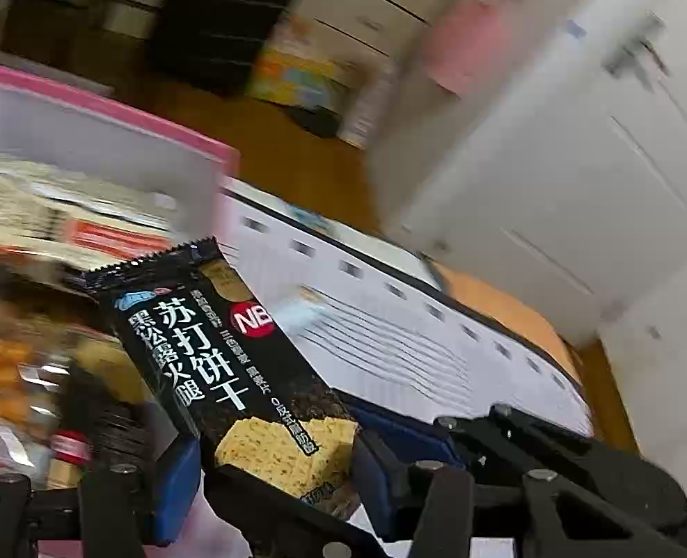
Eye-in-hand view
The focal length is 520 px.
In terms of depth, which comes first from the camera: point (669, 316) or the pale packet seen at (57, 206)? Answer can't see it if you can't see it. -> the pale packet seen at (57, 206)
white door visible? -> yes
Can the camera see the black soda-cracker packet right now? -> yes
